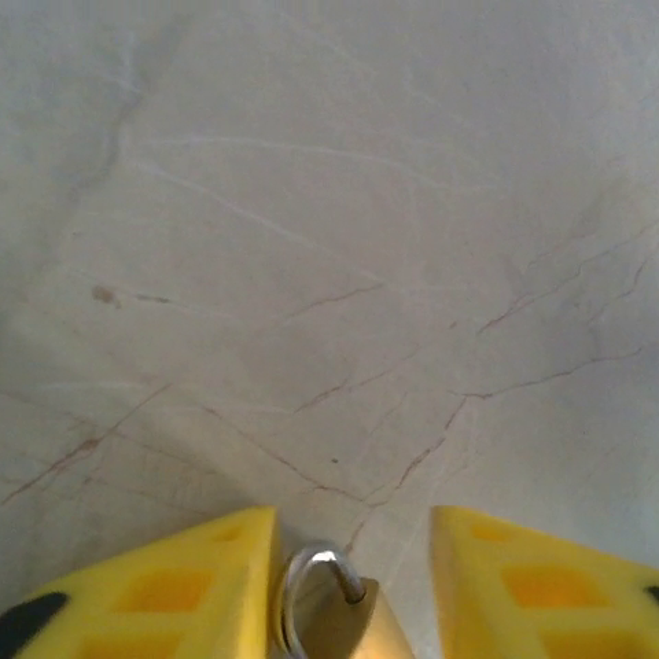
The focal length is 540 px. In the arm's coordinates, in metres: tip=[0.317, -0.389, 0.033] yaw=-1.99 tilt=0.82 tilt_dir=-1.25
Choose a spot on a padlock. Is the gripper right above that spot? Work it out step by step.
Padlock: at (330, 618)
Going straight down, the gripper lands at: (314, 520)
Offset right in the image ≈ 0.001 m
Offset up in the image ≈ -0.018 m
Image right, in the arm's axes = (cos(yaw), sin(yaw)) = (cos(-1.99), sin(-1.99)) = (-0.407, -0.913)
Image up, in the arm's axes = (-sin(yaw), cos(yaw)) = (0.913, -0.407)
Move = offset right * image right + offset up * image up = 0.001 * (-0.407, -0.913) + (-0.018) * (0.913, -0.407) = (-0.017, 0.006) m
Target = tip + move = (0.317, -0.389) + (-0.017, 0.006) = (0.300, -0.383) m
Length of the move = sqrt((-0.017)^2 + 0.006^2) = 0.018 m
Lined up (within 0.02 m)? 0.018 < 0.02, so yes
